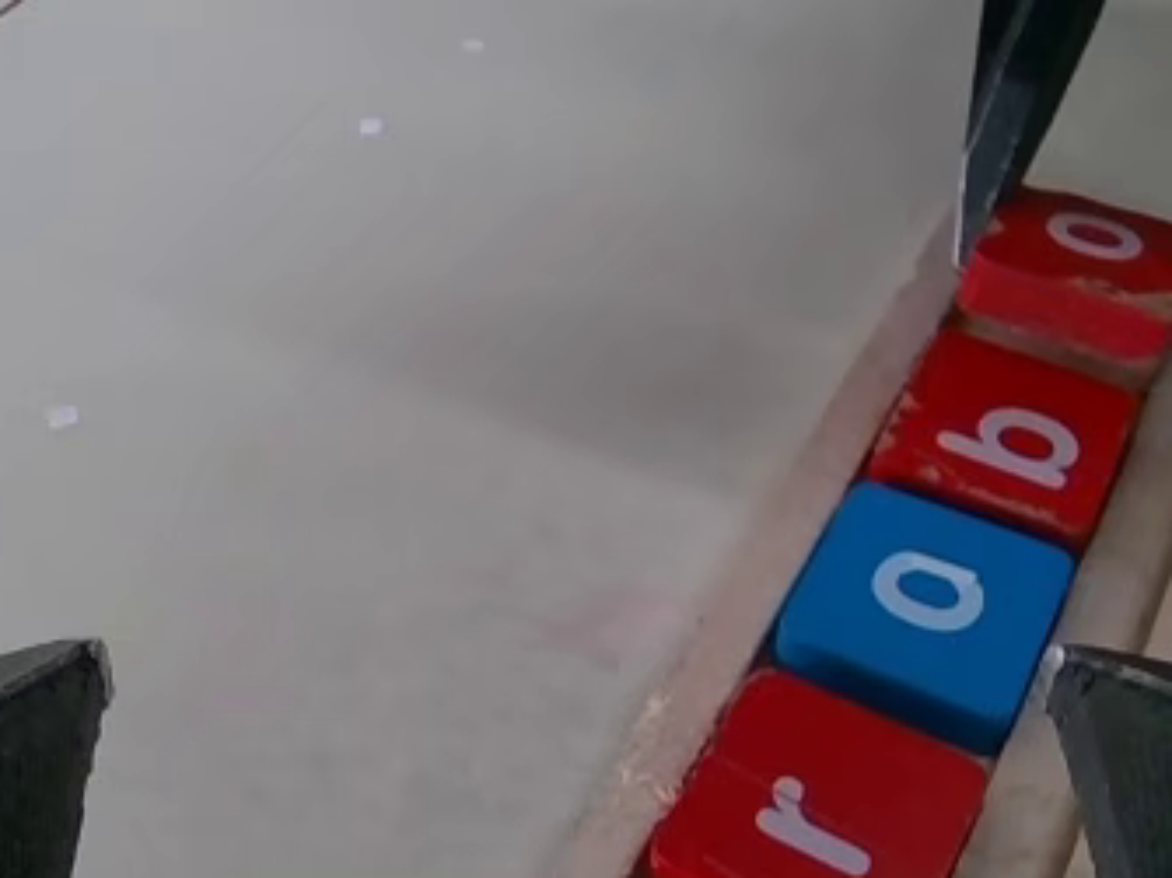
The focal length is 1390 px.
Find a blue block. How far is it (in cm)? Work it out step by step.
Location: (921, 606)
Edge pixels: (804, 566), (1038, 659)
Span in pixels = √((1038 - 804)² + (659 - 566)²) = 252 px
Physical span ≈ 3.2 cm
Depth = focal length · physical span / span in pixels = 1390 · 3.2 / 252 = 17.7 cm
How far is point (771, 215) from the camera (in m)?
0.25
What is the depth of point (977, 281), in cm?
21.9
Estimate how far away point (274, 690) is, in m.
0.19
